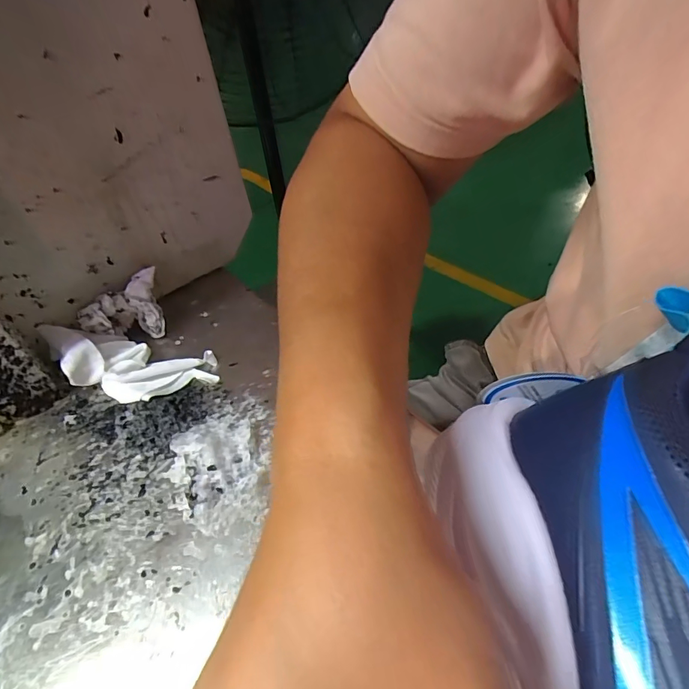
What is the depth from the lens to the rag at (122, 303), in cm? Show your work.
Edge pixels: (77, 314), (163, 314)
True size across the view ≈ 6.5 cm
Apparent size = 163 − 77 = 86 px
Focal length ≈ 430 px
Distance = focal length × true size / apparent size = 430 × 6.5 / 86 = 32.5 cm
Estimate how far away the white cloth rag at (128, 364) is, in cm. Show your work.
Edge pixels: (51, 355), (218, 382)
True size across the view ≈ 11.6 cm
Apparent size = √((218 − 51)² + (382 − 355)²) = 169 px
Distance = focal length × true size / apparent size = 430 × 11.6 / 169 = 29.5 cm
